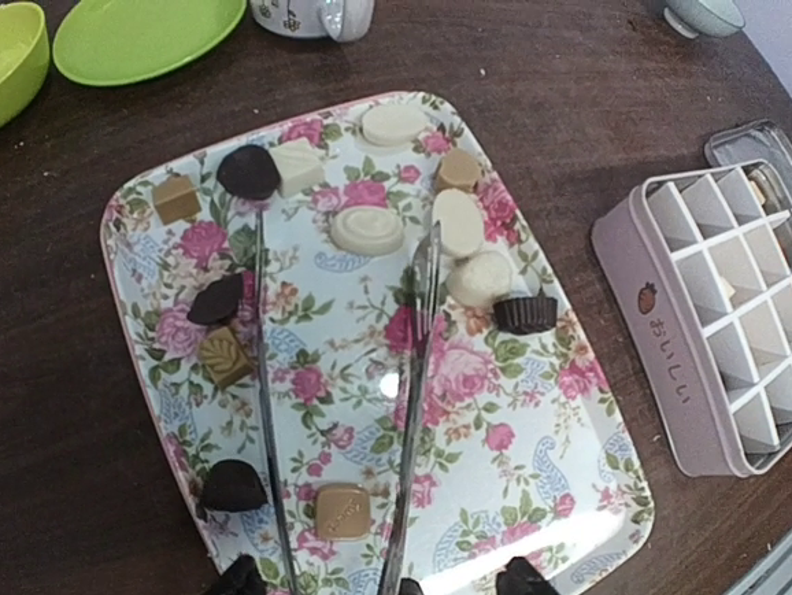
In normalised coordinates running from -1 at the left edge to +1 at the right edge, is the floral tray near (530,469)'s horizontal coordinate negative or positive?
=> positive
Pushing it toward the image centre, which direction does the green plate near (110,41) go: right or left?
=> right
